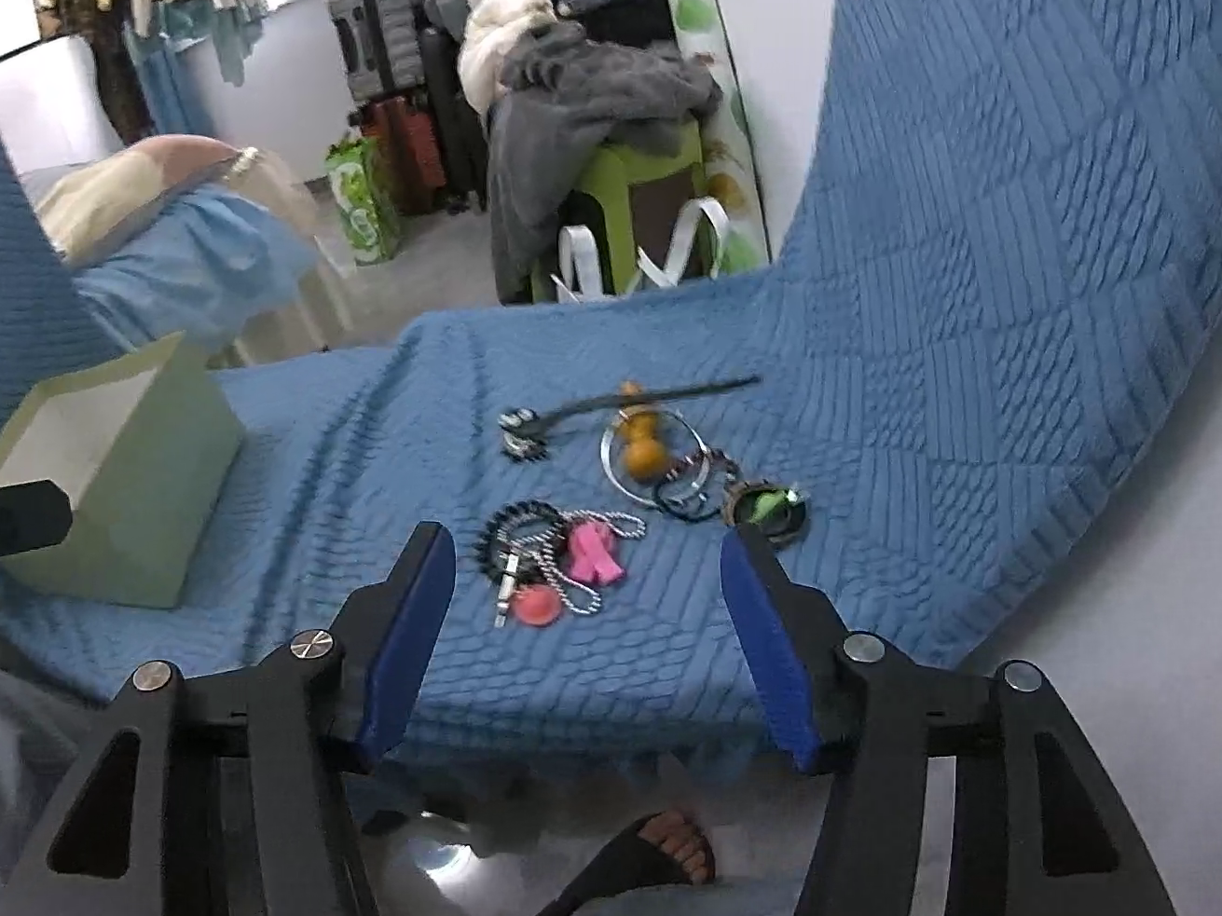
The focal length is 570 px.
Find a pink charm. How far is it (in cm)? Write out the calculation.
Position in the image: (593, 540)
Edge pixels: (596, 521), (596, 586)
Size in the image = 586 - 521 = 65 px
Real size ~ 3.6 cm
Depth = focal length * real size / size in the image = 570 * 3.6 / 65 = 31.6 cm
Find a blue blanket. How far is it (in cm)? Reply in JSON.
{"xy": [992, 300], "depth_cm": 20.9}
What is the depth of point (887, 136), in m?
0.29
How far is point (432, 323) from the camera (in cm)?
51.1
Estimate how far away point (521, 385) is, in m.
0.43
